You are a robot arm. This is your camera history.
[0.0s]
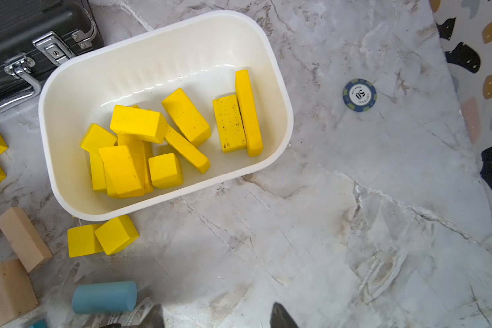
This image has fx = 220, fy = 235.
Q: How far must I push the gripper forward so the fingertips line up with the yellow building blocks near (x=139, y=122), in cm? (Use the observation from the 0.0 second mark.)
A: 16.8 cm
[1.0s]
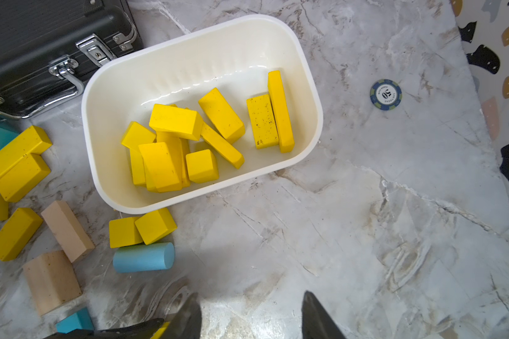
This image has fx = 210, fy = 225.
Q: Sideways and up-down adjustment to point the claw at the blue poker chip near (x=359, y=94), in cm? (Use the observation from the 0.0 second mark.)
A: 17.6 cm right and 6.5 cm up
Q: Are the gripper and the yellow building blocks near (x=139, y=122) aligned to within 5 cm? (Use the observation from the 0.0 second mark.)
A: no
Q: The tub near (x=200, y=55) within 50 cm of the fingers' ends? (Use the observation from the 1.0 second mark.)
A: yes
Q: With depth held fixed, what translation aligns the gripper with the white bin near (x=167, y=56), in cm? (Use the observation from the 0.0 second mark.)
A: 6.1 cm left and 10.4 cm up
